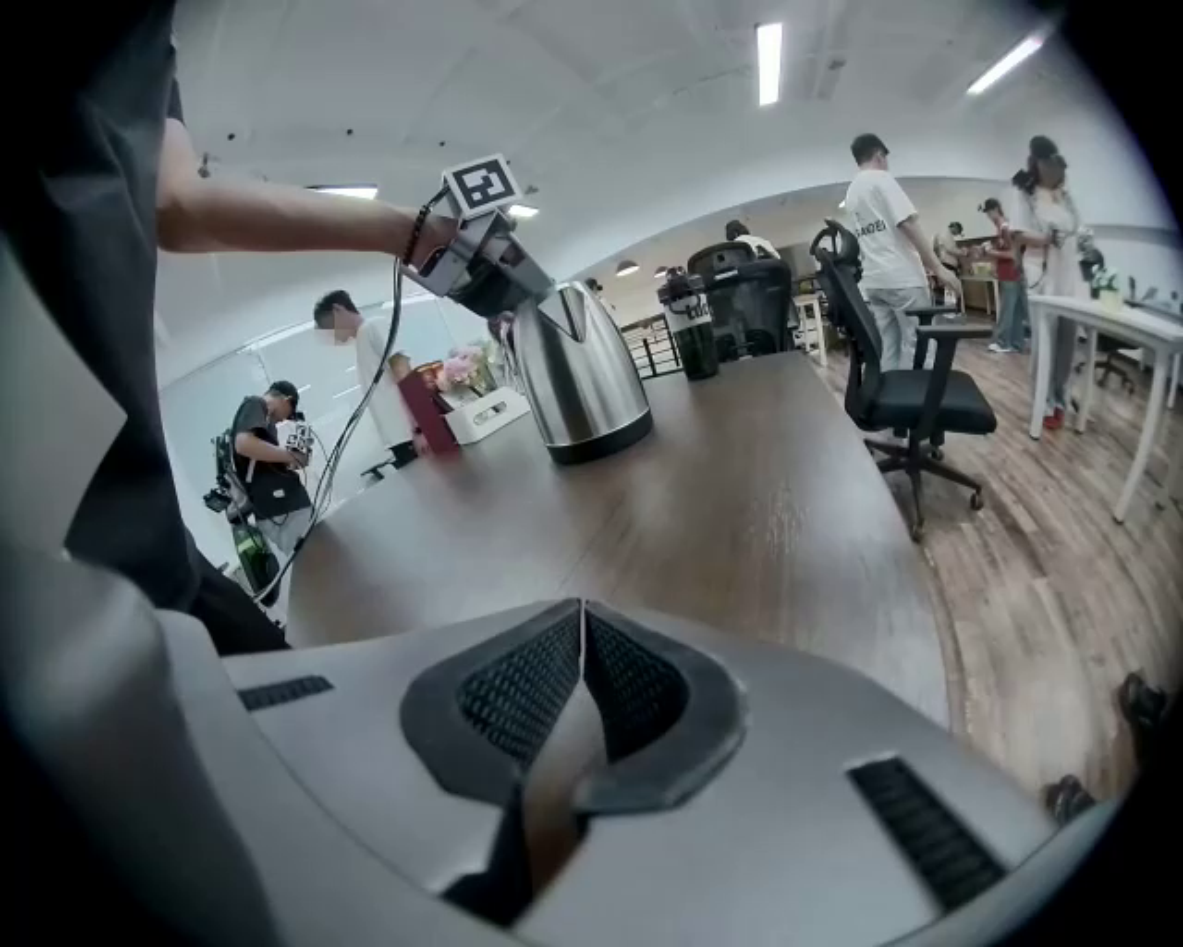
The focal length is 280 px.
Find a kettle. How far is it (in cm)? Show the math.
Location: (585, 393)
Edge pixels: (526, 391), (630, 351)
Apparent span = √((630 - 526)² + (391 - 351)²) = 111 px
Physical span ≈ 13.1 cm
Distance = focal length · physical span / apparent span = 280 · 13.1 / 111 = 33.0 cm
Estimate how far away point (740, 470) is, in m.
0.20
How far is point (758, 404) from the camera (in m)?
0.30
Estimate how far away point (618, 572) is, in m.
0.16
